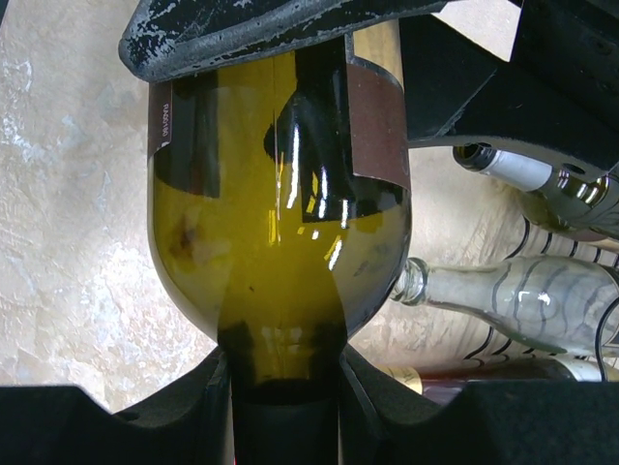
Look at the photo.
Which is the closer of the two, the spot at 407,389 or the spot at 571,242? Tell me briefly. The spot at 407,389.
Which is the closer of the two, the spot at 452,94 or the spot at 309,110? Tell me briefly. The spot at 309,110.
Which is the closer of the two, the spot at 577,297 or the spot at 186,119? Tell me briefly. The spot at 186,119.
